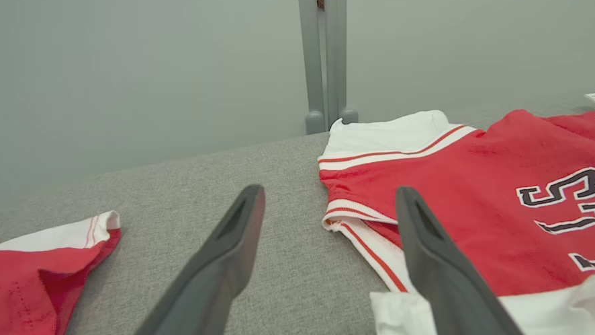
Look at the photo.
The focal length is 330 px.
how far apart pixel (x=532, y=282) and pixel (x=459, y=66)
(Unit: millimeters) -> ~606 mm
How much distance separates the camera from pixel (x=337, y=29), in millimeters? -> ~586 mm
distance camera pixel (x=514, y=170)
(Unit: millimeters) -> ~255 mm
